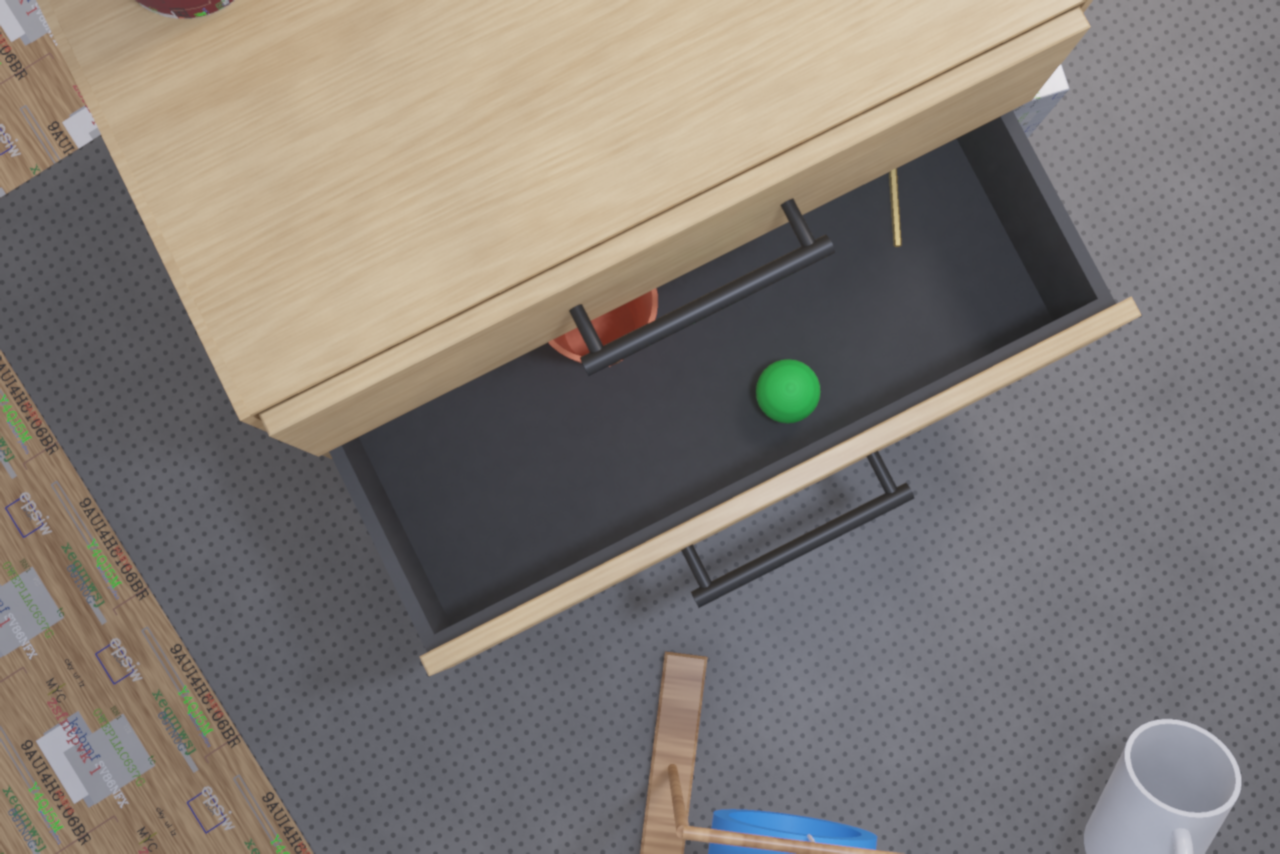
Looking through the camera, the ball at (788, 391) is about 1.080m away.
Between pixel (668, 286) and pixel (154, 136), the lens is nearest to pixel (154, 136).
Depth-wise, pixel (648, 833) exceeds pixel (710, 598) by 0.189m.
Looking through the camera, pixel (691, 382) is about 1.121m away.
